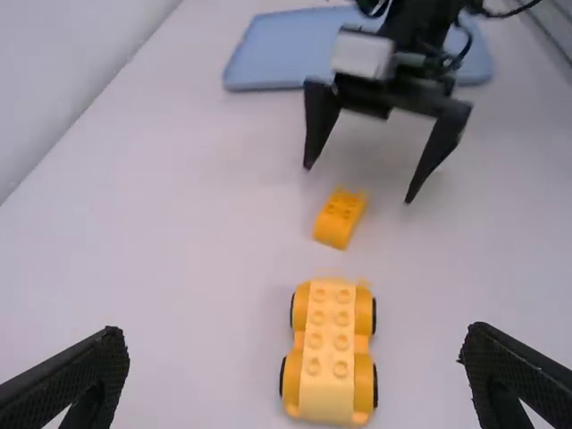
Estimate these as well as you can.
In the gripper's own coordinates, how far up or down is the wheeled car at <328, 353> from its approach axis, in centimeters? Move the gripper 9.4 cm down.
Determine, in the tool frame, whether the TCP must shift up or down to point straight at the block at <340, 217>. Go down.
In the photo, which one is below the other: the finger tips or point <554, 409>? Point <554, 409> appears below the finger tips in the photo.
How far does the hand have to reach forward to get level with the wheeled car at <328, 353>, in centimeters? About 8.4 cm along the axis.
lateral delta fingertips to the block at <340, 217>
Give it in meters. About 0.040 m to the right.
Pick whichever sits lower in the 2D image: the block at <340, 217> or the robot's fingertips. The robot's fingertips are lower in the 2D image.
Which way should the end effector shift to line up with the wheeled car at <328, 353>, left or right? Right, I think.
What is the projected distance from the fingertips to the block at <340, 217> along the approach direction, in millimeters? Around 204 mm to go.
